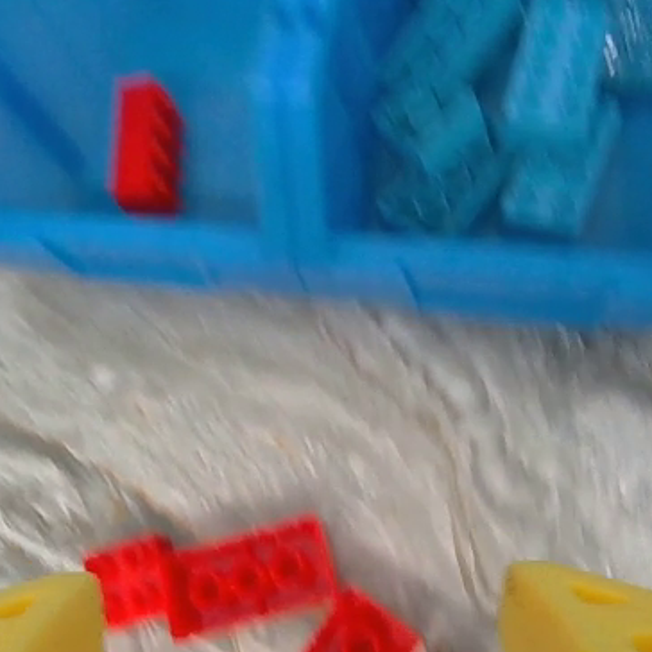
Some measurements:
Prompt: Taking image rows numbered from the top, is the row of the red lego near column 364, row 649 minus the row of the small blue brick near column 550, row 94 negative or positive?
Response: Positive

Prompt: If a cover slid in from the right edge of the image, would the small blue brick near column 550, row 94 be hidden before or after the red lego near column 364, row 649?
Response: Before

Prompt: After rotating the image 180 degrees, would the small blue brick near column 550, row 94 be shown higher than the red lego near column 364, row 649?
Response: No

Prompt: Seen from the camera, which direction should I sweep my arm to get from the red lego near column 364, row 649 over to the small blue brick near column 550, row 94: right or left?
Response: Right

